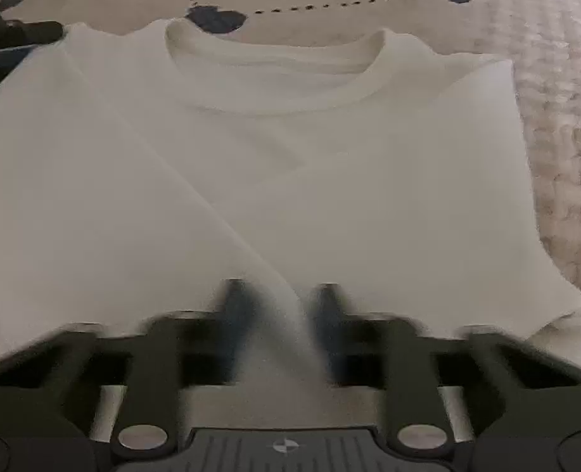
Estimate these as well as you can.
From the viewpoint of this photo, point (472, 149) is one hundred ninety-six millimetres away.
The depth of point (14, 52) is two hundred sixty-six millimetres.
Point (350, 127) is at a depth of two hundred twenty-one millimetres.
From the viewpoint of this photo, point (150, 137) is two hundred twenty-four millimetres away.
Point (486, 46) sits two hundred ninety-seven millimetres from the camera.
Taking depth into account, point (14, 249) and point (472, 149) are two hundred one millimetres apart.
